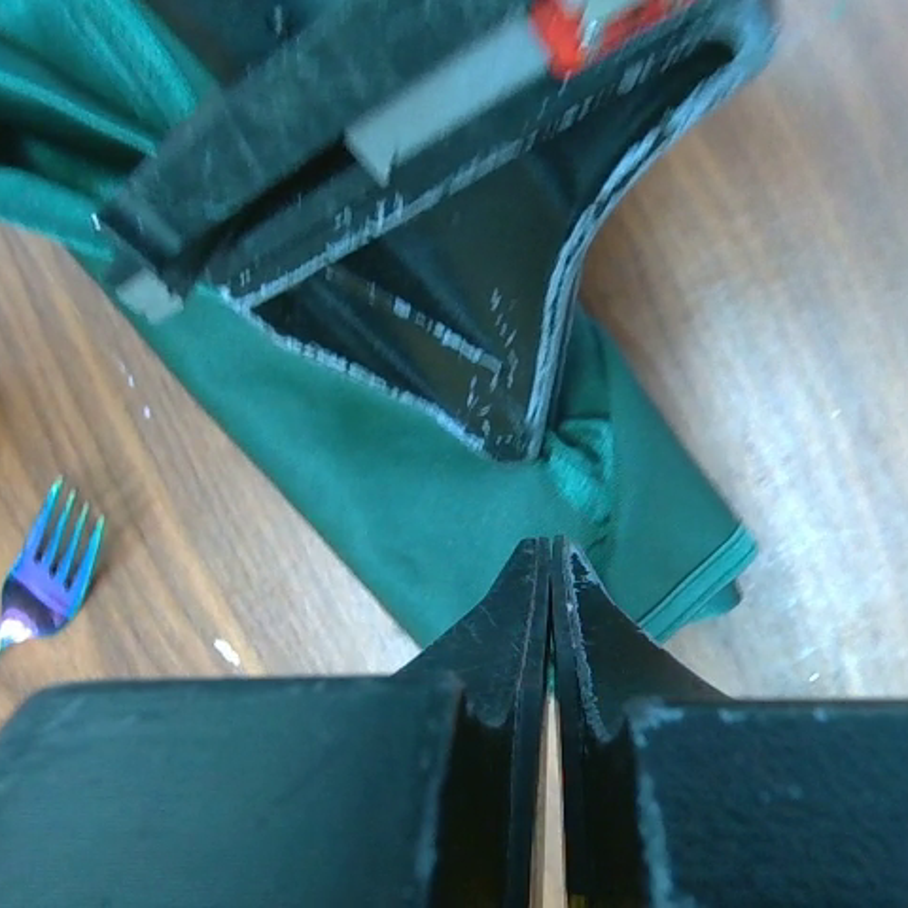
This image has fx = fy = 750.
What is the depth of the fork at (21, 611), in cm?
22.7
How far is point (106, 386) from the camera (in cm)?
21.4
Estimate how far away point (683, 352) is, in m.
0.194
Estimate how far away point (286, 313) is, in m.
0.139
